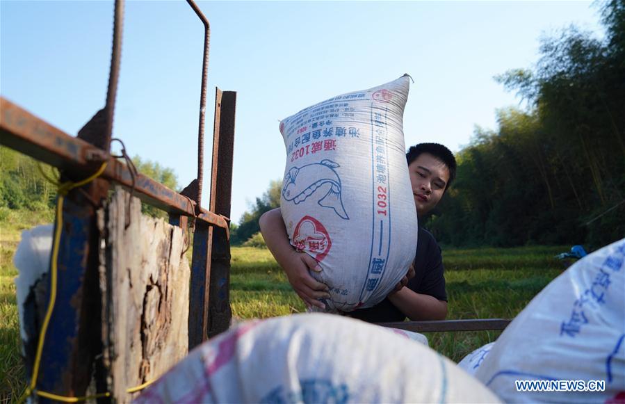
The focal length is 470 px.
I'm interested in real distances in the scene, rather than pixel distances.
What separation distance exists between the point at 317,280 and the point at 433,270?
0.72m

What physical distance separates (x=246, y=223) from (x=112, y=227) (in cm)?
3842

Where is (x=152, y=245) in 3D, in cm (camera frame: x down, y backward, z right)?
(9, -100, -34)

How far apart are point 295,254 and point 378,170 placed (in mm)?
426

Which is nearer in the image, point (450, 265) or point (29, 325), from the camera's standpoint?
point (29, 325)

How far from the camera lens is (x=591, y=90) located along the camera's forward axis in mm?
10625

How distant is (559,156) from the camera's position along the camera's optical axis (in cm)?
1434

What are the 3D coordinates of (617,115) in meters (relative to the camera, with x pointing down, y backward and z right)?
(-1.96, -10.53, 6.88)

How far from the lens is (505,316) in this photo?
358cm

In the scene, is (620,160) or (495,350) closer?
(495,350)

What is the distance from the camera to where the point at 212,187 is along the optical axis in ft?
6.69

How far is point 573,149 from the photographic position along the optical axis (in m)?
12.0

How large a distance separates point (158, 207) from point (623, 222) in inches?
429

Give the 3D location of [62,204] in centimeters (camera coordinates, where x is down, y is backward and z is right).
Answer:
(0, -77, -41)

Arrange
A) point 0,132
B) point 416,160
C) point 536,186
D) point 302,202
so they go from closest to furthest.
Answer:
point 0,132, point 302,202, point 416,160, point 536,186

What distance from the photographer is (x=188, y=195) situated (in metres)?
1.59

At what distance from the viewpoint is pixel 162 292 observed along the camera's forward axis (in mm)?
1065

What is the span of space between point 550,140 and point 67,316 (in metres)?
15.8

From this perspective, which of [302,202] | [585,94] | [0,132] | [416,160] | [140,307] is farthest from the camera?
[585,94]

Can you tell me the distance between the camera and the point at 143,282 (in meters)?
0.95

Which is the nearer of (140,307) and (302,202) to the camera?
(140,307)

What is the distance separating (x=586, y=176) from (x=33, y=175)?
1469cm

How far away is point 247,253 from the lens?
17.2 metres
